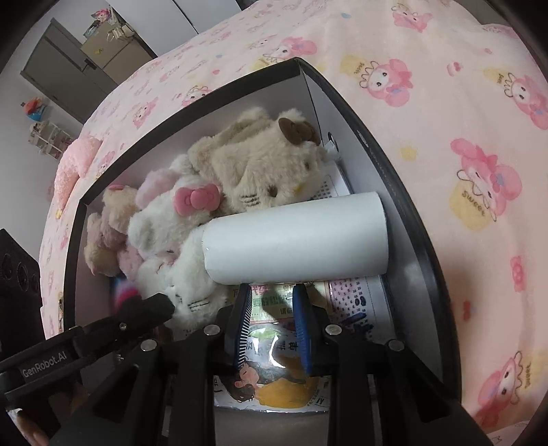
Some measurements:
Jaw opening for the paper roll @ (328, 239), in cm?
4.1 centimetres.
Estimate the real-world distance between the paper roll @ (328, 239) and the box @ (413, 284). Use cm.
4.5 centimetres.
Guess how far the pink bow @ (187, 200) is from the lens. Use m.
0.130 metres.
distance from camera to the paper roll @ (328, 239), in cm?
9.6 centimetres.
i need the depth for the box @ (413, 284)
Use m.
0.072 metres.
